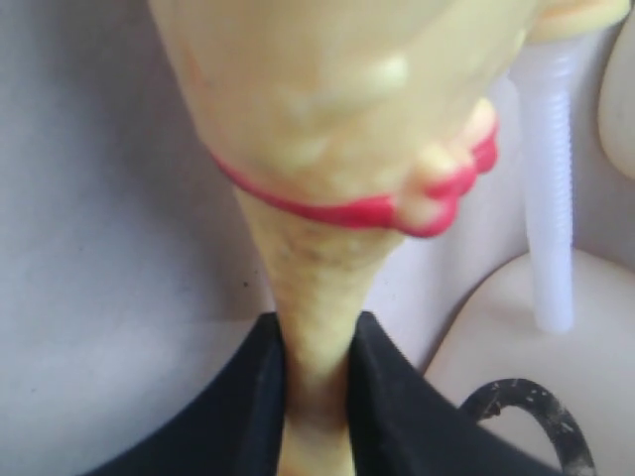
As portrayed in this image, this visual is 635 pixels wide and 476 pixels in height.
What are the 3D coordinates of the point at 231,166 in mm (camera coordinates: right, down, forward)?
(-13, -8, 73)

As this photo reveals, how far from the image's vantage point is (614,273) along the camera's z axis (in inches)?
7.25

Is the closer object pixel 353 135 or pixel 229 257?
pixel 353 135

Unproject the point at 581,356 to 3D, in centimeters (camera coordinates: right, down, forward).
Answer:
(8.6, 4.5, 16.0)

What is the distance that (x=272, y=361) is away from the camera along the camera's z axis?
0.095 m

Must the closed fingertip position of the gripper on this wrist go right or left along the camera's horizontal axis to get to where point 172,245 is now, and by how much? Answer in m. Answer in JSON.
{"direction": "left", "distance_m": 0.035}

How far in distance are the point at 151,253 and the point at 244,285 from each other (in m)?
0.030

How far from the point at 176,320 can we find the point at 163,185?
1.56 inches

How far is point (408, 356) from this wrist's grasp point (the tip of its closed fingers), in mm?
92

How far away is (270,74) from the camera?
2.41 inches

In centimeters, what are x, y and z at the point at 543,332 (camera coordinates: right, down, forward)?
(7.9, 4.0, 17.1)

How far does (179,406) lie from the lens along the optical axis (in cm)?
14.6

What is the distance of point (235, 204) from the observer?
0.416ft

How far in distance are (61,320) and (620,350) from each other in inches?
6.34

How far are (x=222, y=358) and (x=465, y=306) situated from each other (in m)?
0.103

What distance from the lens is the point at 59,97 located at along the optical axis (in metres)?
0.095

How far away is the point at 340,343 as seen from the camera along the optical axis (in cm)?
9.9

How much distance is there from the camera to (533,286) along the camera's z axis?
167 mm

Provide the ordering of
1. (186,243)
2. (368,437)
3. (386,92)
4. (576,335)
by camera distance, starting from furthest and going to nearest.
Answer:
(576,335), (186,243), (368,437), (386,92)

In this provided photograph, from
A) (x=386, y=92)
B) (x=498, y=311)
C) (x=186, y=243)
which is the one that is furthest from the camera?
(x=498, y=311)

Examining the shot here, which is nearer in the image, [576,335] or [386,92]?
[386,92]

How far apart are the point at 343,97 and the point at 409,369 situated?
52 millimetres

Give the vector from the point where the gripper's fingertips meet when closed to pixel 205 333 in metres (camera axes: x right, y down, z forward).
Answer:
(-0.031, 0.001, 0.019)

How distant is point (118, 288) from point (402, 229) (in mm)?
77

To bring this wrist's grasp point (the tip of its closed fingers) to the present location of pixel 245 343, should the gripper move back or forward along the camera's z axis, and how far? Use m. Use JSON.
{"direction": "back", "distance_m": 0.021}

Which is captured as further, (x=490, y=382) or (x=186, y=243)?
(x=490, y=382)

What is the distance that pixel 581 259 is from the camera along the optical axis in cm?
19.3
